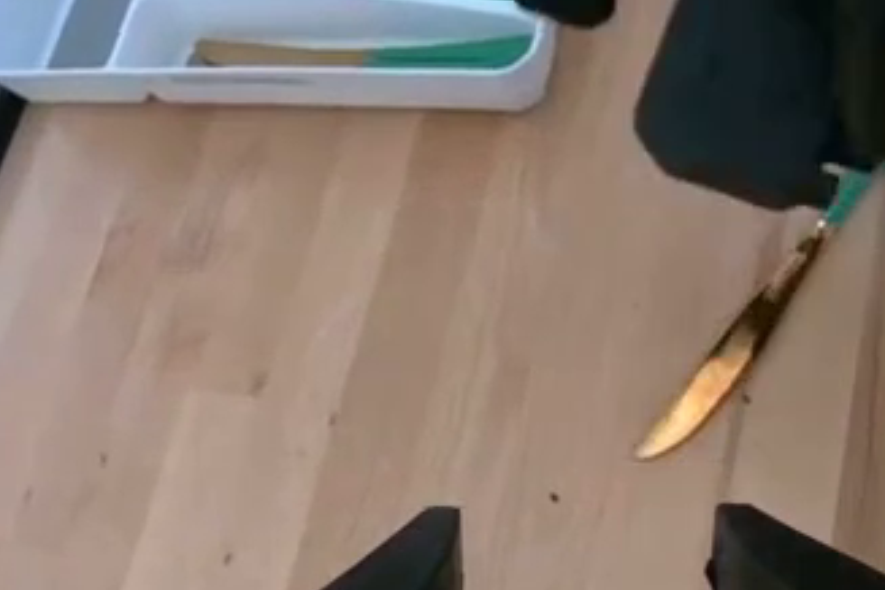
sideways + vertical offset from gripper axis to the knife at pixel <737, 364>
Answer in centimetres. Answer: Right by 9.2 cm, down by 6.0 cm.
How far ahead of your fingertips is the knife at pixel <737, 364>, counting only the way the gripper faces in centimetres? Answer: 26.7 cm.
